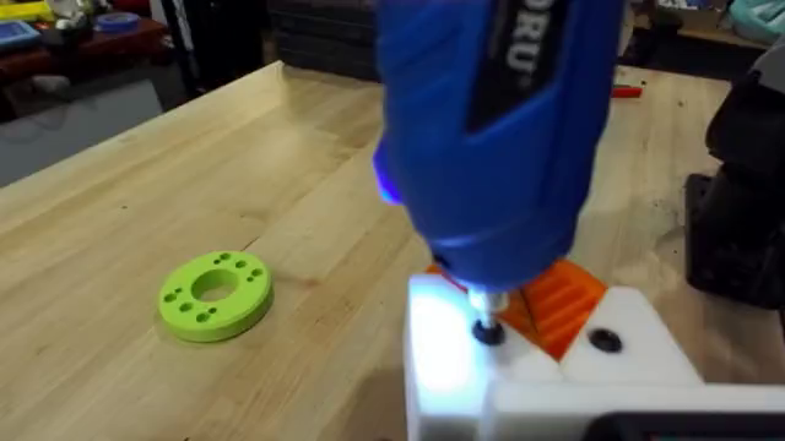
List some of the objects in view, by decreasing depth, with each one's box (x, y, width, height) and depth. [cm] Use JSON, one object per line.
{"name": "blue tape roll", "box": [96, 12, 44, 21], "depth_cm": 141.7}
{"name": "red pen", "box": [612, 85, 31, 13], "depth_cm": 72.5}
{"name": "black plastic device", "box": [686, 71, 99, 238], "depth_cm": 41.0}
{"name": "green round disc", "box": [158, 251, 116, 91], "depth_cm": 38.3}

